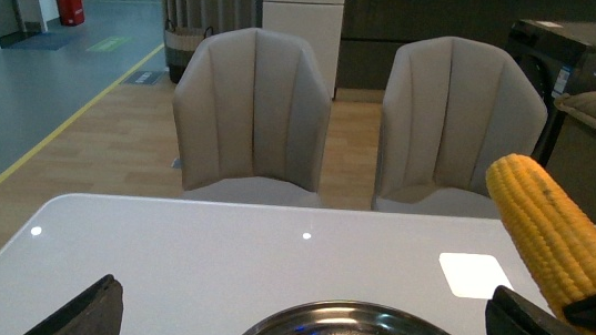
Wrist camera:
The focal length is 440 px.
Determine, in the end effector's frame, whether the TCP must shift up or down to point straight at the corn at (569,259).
Down.
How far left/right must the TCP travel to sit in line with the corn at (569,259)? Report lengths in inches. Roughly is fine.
6 inches to the right.
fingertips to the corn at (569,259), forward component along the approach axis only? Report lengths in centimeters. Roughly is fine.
12 centimeters.
